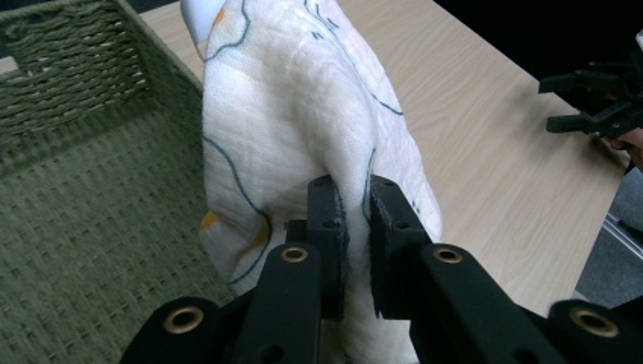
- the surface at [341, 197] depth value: 94 millimeters
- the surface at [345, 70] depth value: 99 millimeters
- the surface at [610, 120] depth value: 401 millimeters
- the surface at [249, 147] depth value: 105 millimeters
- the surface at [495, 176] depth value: 422 millimeters
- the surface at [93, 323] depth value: 250 millimeters
